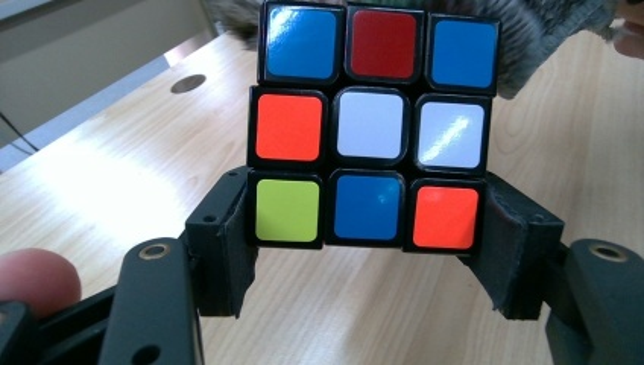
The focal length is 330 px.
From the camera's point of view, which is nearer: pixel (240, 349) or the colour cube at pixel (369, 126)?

colour cube at pixel (369, 126)

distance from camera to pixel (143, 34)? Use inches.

58.5

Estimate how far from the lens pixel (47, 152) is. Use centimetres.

37.9

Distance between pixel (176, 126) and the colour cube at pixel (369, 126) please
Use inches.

12.9

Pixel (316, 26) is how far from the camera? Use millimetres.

80

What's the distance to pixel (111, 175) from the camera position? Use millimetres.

317

